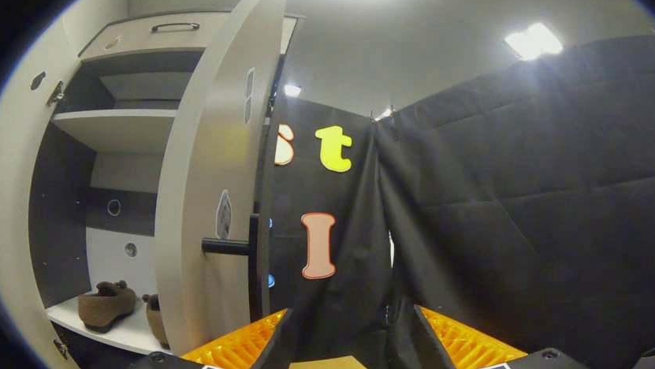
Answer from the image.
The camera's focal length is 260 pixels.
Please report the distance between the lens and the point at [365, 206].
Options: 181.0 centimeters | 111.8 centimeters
111.8 centimeters

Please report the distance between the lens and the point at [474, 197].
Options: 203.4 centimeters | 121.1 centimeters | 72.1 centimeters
72.1 centimeters

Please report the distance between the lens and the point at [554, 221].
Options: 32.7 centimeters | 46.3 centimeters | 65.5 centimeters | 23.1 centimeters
46.3 centimeters

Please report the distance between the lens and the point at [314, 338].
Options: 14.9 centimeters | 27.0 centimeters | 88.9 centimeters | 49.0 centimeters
88.9 centimeters

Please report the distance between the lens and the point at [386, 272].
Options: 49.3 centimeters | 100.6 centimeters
100.6 centimeters

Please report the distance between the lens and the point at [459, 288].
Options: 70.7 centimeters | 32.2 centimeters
70.7 centimeters

